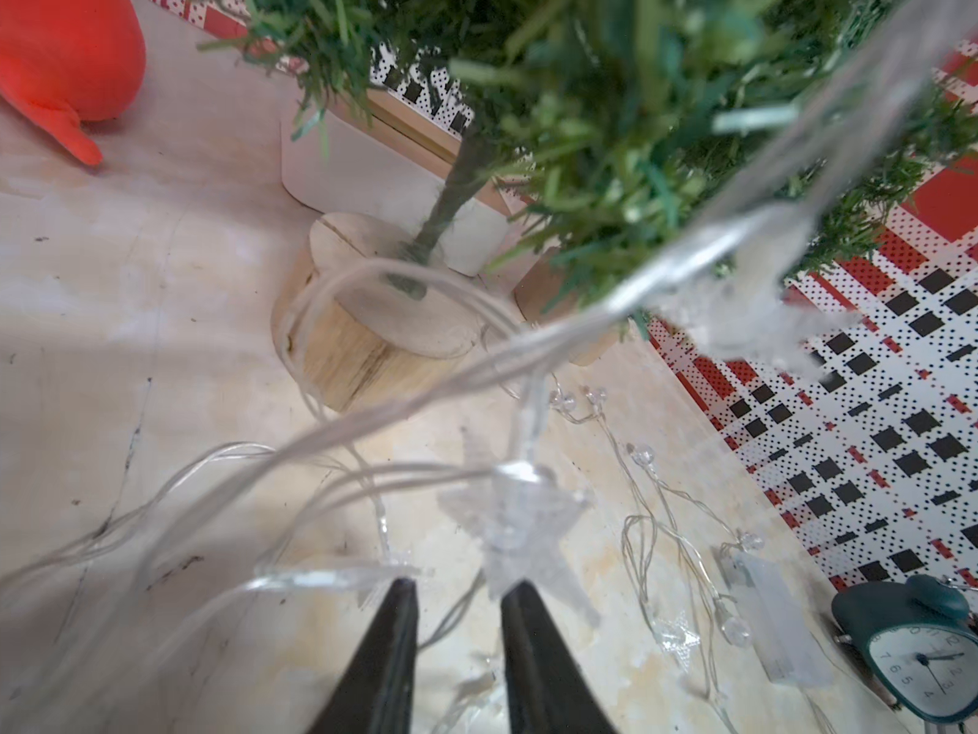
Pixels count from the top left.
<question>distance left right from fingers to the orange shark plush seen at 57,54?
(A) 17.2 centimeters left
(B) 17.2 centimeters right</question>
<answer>(A) 17.2 centimeters left</answer>
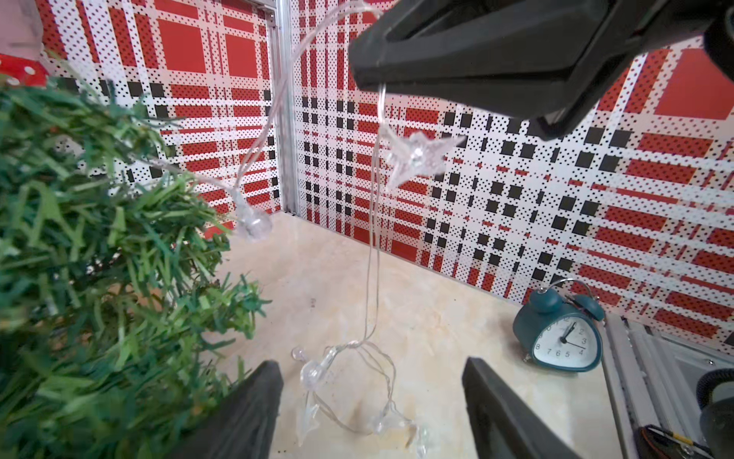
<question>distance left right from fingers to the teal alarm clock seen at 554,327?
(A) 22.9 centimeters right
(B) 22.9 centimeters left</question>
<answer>(A) 22.9 centimeters right</answer>
